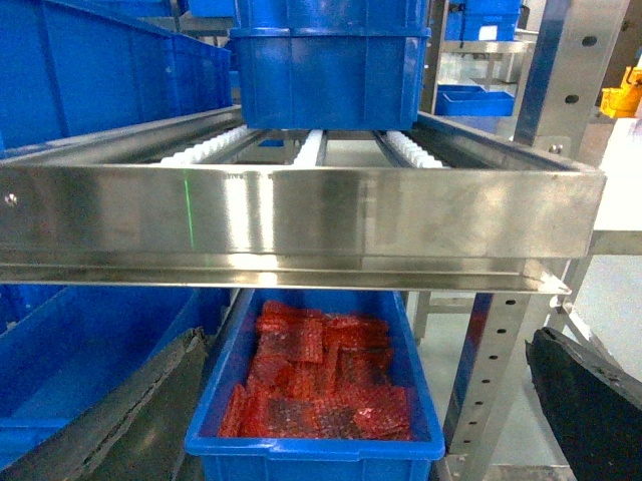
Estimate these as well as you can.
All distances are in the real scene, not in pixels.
Q1. how far away is pixel [536, 230] from pixel [410, 250]
No need to be exact. Write numbers in words.
A1. Ninety-three millimetres

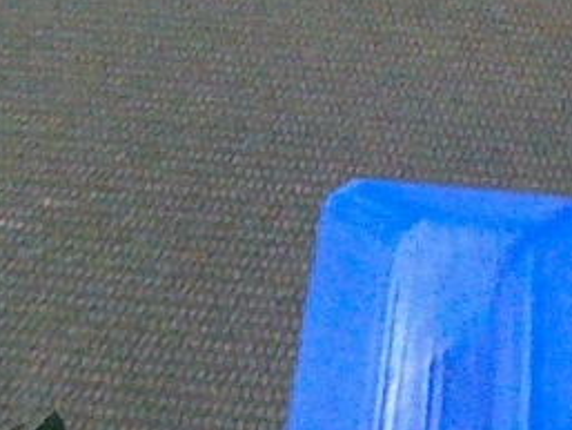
Q2. how far away is pixel [553, 112] from pixel [539, 406]
No need to be exact. Write numbers in words.
A2. One hundred nine millimetres

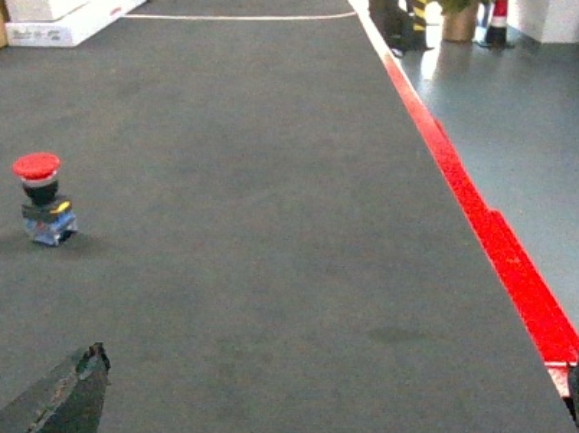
Q3. how far away is pixel [316, 55] from pixel [39, 66]
No need to be exact. Write numbers in words.
A3. Five hundred six millimetres

